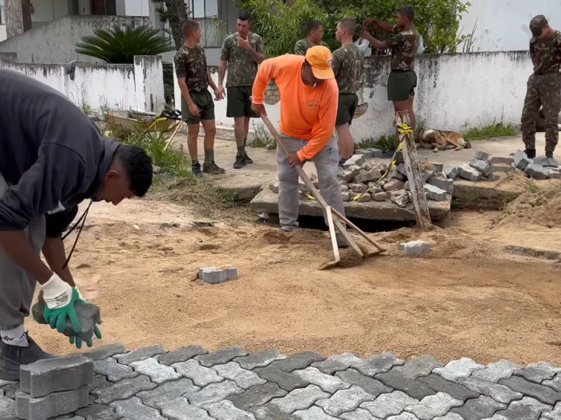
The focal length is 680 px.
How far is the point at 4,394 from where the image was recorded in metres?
2.93

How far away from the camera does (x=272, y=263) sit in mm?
4976

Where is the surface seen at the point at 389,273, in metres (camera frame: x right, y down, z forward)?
(0.77, 0.45, 4.81)

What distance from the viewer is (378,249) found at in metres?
5.28

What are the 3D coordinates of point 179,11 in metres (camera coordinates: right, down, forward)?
(-2.00, -3.91, 13.32)

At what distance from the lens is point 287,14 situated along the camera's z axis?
9539 mm

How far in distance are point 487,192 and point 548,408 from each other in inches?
175

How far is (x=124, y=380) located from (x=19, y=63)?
40.7ft

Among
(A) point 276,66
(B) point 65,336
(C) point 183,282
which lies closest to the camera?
(B) point 65,336

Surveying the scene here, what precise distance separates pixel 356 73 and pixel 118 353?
5.20 m

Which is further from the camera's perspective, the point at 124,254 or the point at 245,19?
the point at 245,19

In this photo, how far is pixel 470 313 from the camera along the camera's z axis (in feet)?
12.9

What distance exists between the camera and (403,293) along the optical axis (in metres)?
4.29

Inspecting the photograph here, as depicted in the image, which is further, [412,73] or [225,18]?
[225,18]

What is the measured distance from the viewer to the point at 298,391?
9.80 ft

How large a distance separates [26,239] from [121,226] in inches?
126

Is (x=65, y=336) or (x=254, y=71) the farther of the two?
(x=254, y=71)

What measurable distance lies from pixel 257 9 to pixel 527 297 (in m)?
7.14

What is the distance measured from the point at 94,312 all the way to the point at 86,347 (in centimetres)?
77

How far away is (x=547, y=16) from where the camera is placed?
1456 centimetres

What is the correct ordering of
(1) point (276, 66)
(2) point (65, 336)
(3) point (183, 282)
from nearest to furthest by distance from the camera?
(2) point (65, 336)
(3) point (183, 282)
(1) point (276, 66)

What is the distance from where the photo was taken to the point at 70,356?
2863mm

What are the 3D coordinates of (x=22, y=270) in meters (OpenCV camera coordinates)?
(-1.08, 0.25, 2.82)
